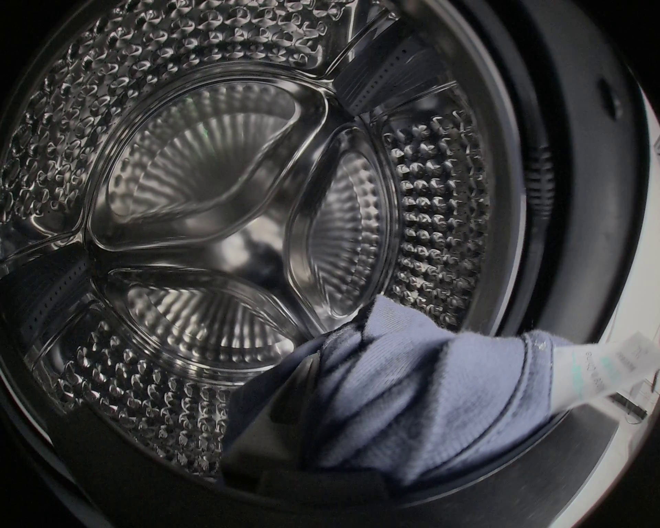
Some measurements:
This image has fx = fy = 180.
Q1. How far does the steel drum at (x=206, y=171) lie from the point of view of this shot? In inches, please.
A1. 6.6 in.

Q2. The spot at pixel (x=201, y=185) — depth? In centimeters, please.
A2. 17.0 cm.

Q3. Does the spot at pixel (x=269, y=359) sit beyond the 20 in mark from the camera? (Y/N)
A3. N.

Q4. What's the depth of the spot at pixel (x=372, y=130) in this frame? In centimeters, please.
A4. 24.7 cm.

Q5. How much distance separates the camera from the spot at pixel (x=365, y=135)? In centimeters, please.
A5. 25.0 cm.

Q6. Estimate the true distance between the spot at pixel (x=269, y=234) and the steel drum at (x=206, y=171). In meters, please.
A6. 0.108 m.

